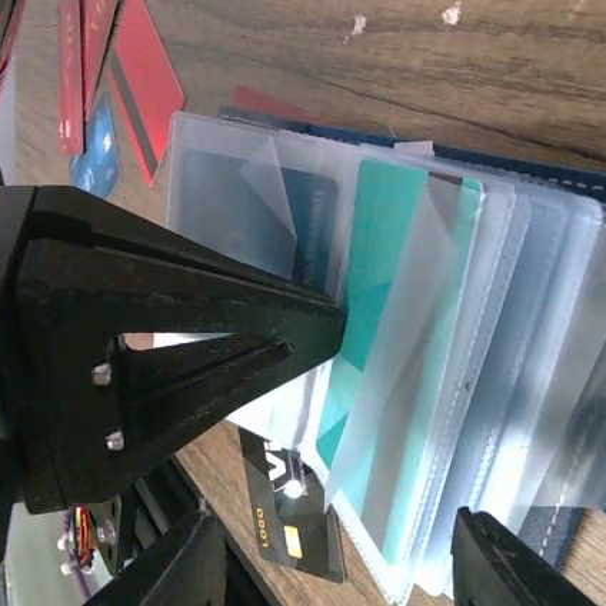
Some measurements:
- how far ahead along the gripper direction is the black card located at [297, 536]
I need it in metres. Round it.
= 0.08
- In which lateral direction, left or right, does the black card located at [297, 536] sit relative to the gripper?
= left
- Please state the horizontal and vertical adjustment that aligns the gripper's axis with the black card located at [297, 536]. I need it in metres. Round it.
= left: 0.01, down: 0.07
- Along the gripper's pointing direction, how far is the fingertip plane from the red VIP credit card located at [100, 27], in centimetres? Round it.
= 27
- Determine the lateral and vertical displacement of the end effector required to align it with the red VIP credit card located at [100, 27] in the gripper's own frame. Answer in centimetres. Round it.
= left: 13, up: 10
